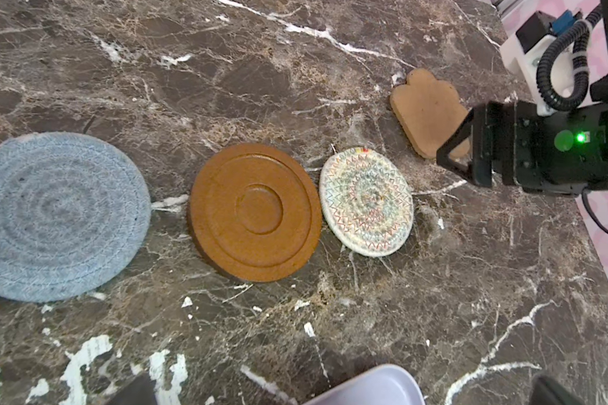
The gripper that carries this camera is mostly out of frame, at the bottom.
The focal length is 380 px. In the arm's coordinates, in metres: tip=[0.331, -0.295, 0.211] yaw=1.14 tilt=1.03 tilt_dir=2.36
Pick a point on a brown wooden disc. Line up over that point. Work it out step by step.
Brown wooden disc: pixel (257, 219)
Spot straight below the gripper: (180, 395)
Error right in the image ≈ 0.036 m
Error up in the image ≈ 0.118 m
Image right, in the arm's axes = (cos(yaw), sin(yaw)) = (cos(1.14), sin(1.14)) = (0.418, 0.909)
Image up, in the arm's axes = (-sin(yaw), cos(yaw)) = (-0.909, 0.418)
Move = error right × image right + error up × image up = 0.036 × (0.418, 0.909) + 0.118 × (-0.909, 0.418) = (-0.092, 0.082) m
New position = tip + move = (0.331, -0.295) + (-0.092, 0.082) = (0.239, -0.213) m
Distance to move = √((-0.092)² + 0.082²) = 0.123 m
Lined up already (within 0.02 m)? 0.123 ≥ 0.02, so no
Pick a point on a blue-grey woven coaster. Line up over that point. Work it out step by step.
Blue-grey woven coaster: pixel (47, 210)
Spot straight below the gripper: (180, 395)
Error right in the image ≈ -0.098 m
Error up in the image ≈ 0.099 m
Image right, in the arm's axes = (cos(yaw), sin(yaw)) = (cos(1.14), sin(1.14)) = (0.418, 0.909)
Image up, in the arm's axes = (-sin(yaw), cos(yaw)) = (-0.909, 0.418)
Move = error right × image right + error up × image up = -0.098 × (0.418, 0.909) + 0.099 × (-0.909, 0.418) = (-0.131, -0.048) m
New position = tip + move = (0.331, -0.295) + (-0.131, -0.048) = (0.200, -0.343) m
Distance to move = √((-0.131)² + (-0.048)²) = 0.140 m
Lined up already (within 0.02 m)? 0.140 ≥ 0.02, so no
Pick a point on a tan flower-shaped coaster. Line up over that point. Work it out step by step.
Tan flower-shaped coaster: pixel (428, 107)
Spot straight below the gripper: (180, 395)
Error right in the image ≈ 0.239 m
Error up in the image ≈ 0.292 m
Image right, in the arm's axes = (cos(yaw), sin(yaw)) = (cos(1.14), sin(1.14)) = (0.418, 0.909)
Image up, in the arm's axes = (-sin(yaw), cos(yaw)) = (-0.909, 0.418)
Move = error right × image right + error up × image up = 0.239 × (0.418, 0.909) + 0.292 × (-0.909, 0.418) = (-0.166, 0.339) m
New position = tip + move = (0.331, -0.295) + (-0.166, 0.339) = (0.165, 0.044) m
Distance to move = √((-0.166)² + 0.339²) = 0.377 m
Lined up already (within 0.02 m)? 0.377 ≥ 0.02, so no
